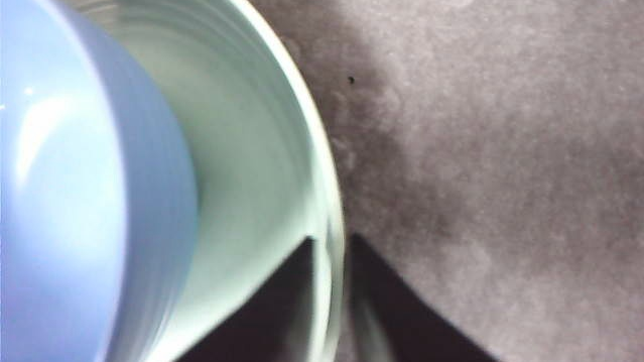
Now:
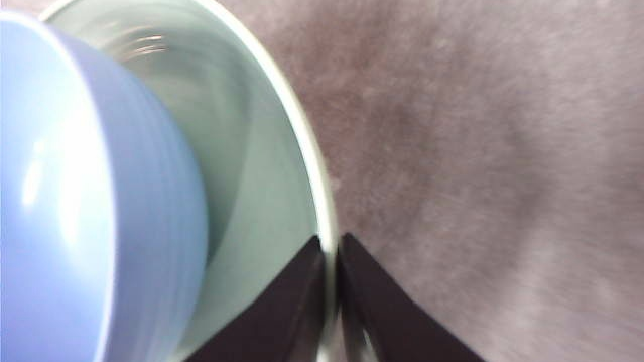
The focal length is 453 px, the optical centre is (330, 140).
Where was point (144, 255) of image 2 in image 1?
moved
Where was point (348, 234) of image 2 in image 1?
on the gripper
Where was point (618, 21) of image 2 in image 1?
out of view
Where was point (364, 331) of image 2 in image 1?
on the gripper
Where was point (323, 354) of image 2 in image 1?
moved
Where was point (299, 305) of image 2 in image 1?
on the gripper
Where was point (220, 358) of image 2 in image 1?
on the gripper
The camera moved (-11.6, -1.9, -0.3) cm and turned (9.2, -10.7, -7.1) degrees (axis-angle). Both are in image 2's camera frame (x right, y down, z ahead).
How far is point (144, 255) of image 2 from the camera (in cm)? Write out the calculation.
In image 1: it moved, so can't triangulate
Depth ≈ 10.1 cm
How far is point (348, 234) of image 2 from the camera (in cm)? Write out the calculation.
In image 1: it moves with the camera, so can't triangulate
Depth ≈ 12.2 cm
